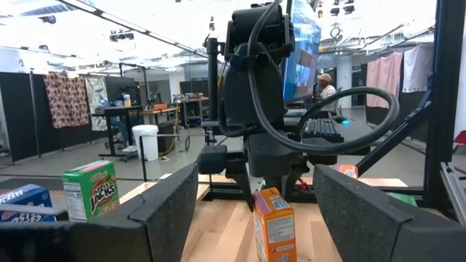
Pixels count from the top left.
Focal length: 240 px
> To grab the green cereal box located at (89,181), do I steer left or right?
From what I can see, left.
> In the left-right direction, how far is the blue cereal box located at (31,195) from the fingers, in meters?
0.276 m left to line up with the blue cereal box located at (31,195).
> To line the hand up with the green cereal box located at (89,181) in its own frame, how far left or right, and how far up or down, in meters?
The sideways and vertical offset from the gripper's axis to the green cereal box located at (89,181) is 0.255 m left and 0.155 m down.
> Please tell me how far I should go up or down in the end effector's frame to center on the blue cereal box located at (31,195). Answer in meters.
In the tool frame, the vertical correction needed to align with the blue cereal box located at (31,195) is 0.125 m down.
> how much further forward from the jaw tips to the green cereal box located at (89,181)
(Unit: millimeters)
Estimated 244 mm.
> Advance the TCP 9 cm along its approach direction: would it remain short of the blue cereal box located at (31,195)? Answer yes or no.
Yes
